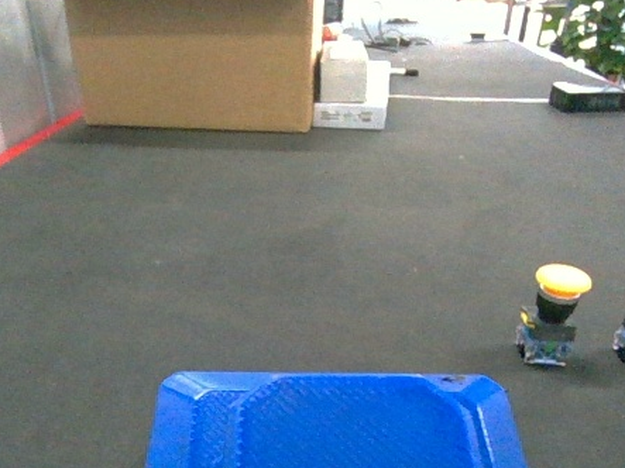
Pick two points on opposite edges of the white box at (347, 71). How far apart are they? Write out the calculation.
Real span ≈ 8.7 cm
Endpoints: (320, 71), (367, 71)
Apparent span = 367 - 320 = 47 px
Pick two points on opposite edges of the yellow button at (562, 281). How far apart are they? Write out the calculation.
Real span ≈ 4.0 cm
Endpoints: (538, 281), (591, 281)
Apparent span = 591 - 538 = 53 px
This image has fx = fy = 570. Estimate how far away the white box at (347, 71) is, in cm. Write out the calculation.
Depth = focal length * real span / apparent span = 570 * 8.7 / 47 = 105.5 cm
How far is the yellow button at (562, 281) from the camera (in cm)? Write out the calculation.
Depth = focal length * real span / apparent span = 570 * 4.0 / 53 = 43.0 cm
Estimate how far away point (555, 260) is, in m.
0.64
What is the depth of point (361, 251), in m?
0.66
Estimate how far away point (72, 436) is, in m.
0.42
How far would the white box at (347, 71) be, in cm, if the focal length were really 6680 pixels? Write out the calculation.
Depth = focal length * real span / apparent span = 6680 * 8.7 / 47 = 1236.5 cm
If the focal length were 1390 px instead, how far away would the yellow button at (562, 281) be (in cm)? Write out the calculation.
Depth = focal length * real span / apparent span = 1390 * 4.0 / 53 = 104.9 cm
